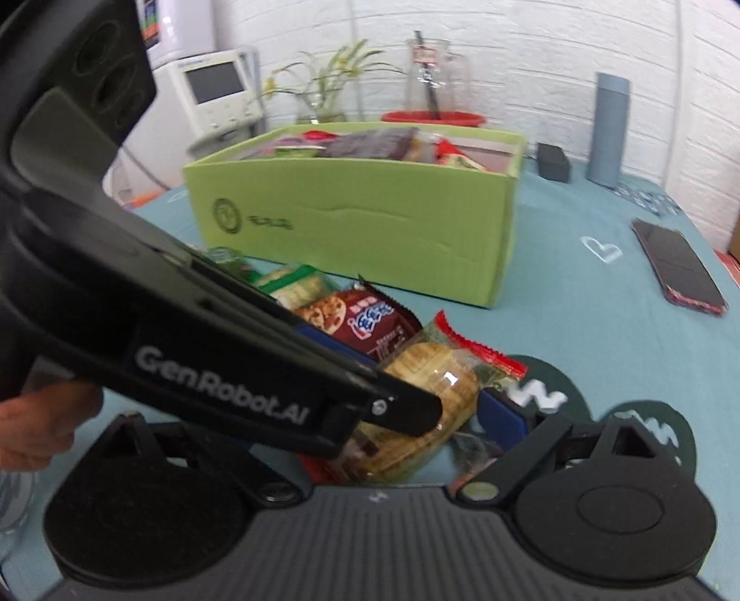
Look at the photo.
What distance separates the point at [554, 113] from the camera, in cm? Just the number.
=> 51.2
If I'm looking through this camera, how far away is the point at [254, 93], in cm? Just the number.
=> 71.1
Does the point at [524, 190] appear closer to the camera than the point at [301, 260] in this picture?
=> no
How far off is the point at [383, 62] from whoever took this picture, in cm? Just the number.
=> 57.8
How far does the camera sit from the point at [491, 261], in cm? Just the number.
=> 19.2
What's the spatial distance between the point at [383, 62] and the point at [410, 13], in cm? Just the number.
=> 12.7
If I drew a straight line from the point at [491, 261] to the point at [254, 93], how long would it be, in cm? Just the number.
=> 83.0
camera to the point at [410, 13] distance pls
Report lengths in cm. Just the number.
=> 49.2
